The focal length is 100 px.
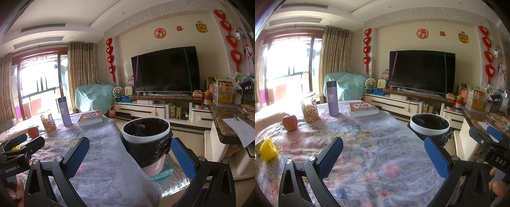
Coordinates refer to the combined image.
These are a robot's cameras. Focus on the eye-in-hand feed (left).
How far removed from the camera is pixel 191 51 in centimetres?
97.2

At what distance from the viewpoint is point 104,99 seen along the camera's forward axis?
75.70 inches

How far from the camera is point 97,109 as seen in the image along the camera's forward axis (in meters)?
1.81

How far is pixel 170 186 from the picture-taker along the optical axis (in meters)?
0.34

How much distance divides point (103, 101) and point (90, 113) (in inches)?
50.24

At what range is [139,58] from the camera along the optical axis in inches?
61.23

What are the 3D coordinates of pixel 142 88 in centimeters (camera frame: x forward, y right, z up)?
(170.1, 23.3, 35.9)

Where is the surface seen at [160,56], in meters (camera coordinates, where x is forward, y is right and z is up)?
(1.304, 0.475, 0.805)

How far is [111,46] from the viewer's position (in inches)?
77.36

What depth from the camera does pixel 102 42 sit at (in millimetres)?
2236

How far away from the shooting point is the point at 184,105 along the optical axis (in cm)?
133.5

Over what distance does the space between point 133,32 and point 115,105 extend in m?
1.64

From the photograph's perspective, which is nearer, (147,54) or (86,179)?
(86,179)

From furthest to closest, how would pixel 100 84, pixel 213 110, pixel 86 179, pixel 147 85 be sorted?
pixel 100 84
pixel 147 85
pixel 213 110
pixel 86 179

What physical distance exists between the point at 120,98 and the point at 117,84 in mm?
393

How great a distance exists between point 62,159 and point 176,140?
0.367 feet

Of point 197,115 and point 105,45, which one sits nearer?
point 197,115
